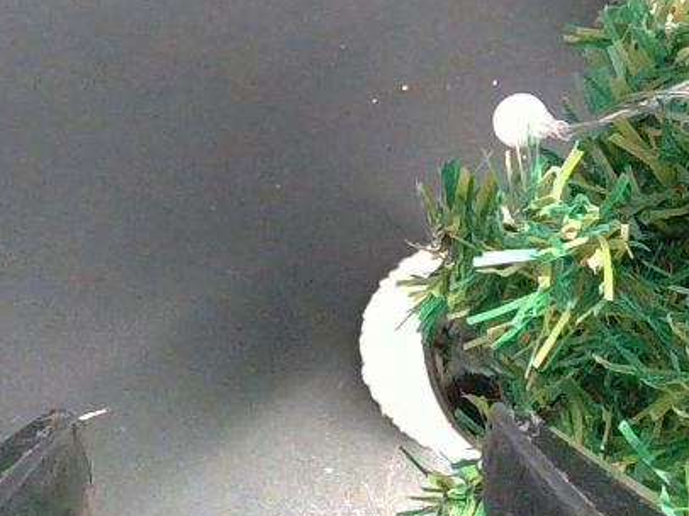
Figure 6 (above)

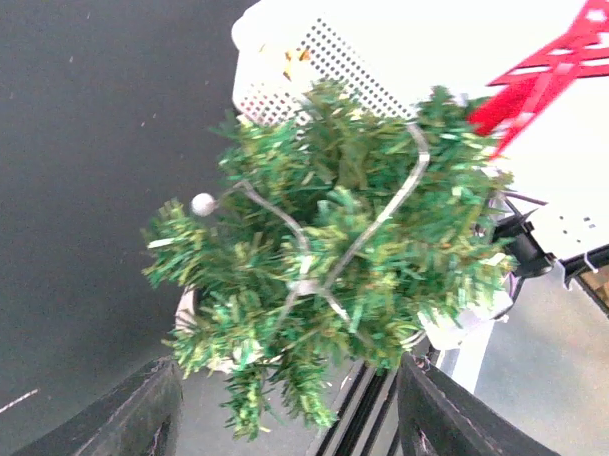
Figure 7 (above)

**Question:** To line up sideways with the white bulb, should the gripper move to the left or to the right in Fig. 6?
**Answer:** Right.

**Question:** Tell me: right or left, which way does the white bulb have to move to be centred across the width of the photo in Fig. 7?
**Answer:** Right.

